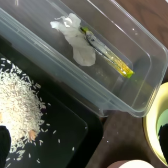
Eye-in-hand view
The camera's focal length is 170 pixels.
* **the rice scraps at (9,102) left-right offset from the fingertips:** left by 11 cm
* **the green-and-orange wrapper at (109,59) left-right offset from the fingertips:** right by 5 cm
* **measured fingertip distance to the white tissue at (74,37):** 22 cm
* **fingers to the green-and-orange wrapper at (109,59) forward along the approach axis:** 22 cm
